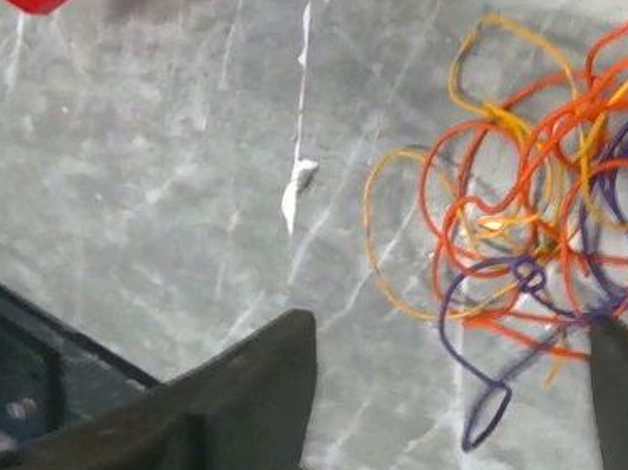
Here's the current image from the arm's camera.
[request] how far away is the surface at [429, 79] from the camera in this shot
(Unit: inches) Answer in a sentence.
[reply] The estimated depth of the surface at [429, 79] from the camera is 9 in.
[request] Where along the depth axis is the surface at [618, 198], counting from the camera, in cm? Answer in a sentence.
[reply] The surface at [618, 198] appears at a camera distance of 20 cm.
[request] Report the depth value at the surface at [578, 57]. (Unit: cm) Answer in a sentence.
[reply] The depth of the surface at [578, 57] is 20 cm.
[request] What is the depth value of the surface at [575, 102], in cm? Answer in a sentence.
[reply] The z-distance from the camera to the surface at [575, 102] is 19 cm.
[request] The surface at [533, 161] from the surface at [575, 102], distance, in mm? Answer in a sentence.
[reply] Taking depth into account, the surface at [533, 161] and the surface at [575, 102] are 23 mm apart.
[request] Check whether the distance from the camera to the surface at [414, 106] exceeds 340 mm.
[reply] Nope.
